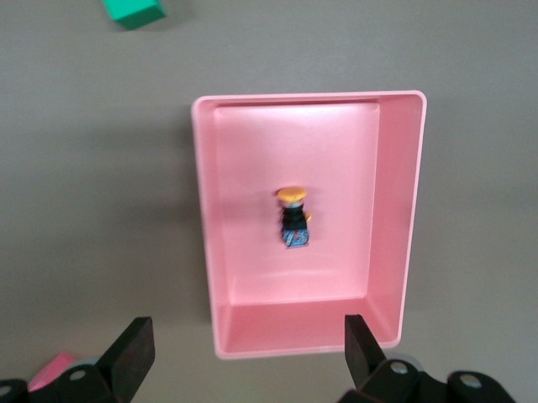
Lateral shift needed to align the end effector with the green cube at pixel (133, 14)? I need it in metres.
0.136 m left, approximately.

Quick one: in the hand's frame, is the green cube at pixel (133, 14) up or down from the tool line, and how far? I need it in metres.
Move the gripper 0.240 m up.

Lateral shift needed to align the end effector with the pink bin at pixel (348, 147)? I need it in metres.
0.119 m right, approximately.

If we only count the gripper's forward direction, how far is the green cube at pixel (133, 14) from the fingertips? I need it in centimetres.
Approx. 21.3 cm.

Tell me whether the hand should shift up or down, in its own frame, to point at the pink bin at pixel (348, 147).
Shift up.

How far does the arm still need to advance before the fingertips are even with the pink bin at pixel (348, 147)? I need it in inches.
11.6 in along the approach axis.

